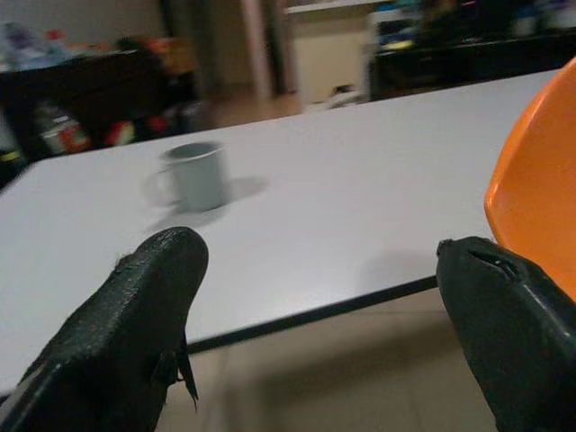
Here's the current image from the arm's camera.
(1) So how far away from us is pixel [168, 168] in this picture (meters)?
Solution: 0.439 m.
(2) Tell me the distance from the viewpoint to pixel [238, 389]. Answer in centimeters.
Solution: 91.5 cm.
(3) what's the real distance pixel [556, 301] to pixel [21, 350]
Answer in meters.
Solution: 0.368 m.
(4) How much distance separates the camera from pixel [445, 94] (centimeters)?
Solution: 89.2 cm.
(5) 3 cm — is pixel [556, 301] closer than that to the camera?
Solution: No.
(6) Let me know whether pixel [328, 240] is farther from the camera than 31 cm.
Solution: Yes.
